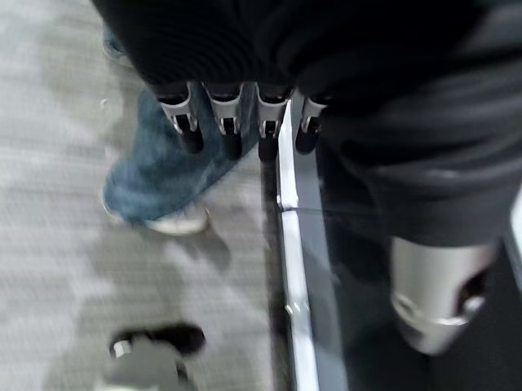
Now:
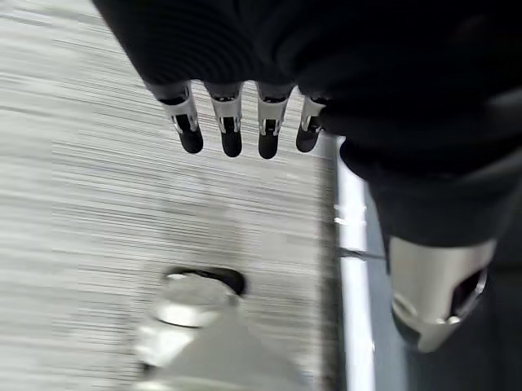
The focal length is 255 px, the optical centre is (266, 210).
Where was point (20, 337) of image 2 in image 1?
out of view
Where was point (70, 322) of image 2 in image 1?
[26, 290]
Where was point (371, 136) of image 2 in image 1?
on the gripper
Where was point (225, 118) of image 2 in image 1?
on the gripper
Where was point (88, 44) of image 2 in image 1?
[35, 13]
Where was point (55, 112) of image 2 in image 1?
[0, 79]
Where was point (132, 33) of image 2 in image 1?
on the gripper
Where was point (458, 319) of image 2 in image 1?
on the gripper
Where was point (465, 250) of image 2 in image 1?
on the gripper
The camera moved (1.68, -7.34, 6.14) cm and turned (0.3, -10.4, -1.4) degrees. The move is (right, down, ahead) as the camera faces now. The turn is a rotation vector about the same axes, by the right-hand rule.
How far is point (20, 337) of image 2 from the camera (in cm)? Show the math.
In image 1: out of view, so can't triangulate
Depth ≈ 49.0 cm
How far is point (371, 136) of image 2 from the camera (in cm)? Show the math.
In image 1: it moves with the camera, so can't triangulate
Depth ≈ 5.6 cm
